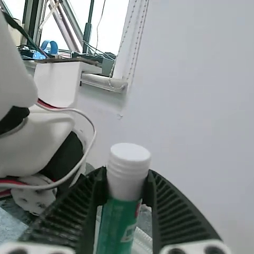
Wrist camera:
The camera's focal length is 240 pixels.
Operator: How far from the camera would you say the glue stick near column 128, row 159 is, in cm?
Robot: 11.6 centimetres
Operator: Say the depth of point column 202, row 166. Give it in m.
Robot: 0.464 metres
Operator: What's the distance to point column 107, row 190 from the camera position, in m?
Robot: 0.124 metres
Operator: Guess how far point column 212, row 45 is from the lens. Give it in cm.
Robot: 45.5 centimetres
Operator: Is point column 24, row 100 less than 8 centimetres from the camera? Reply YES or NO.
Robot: NO
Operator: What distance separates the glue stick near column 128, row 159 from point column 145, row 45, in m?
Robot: 0.506 metres
